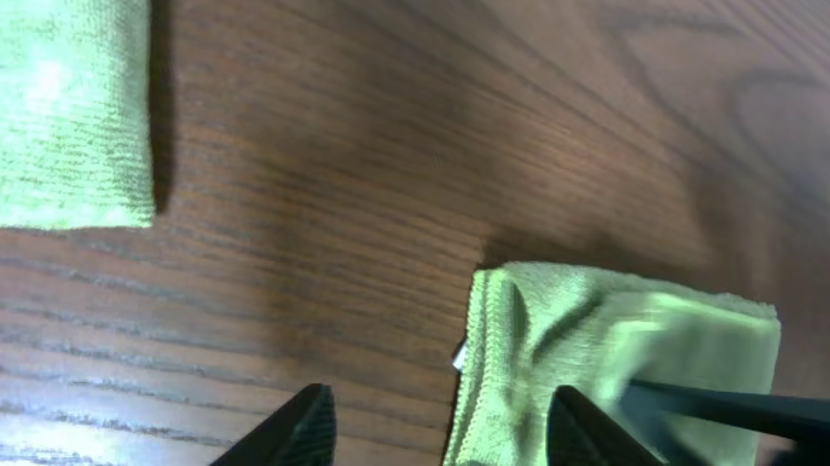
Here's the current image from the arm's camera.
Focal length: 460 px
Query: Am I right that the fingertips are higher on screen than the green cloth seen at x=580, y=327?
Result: No
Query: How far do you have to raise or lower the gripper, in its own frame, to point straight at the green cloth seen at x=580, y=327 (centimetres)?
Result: Down 4 cm
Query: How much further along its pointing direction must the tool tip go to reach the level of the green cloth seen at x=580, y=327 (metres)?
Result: 0.08 m
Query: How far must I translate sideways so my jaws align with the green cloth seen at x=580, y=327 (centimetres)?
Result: Right 6 cm
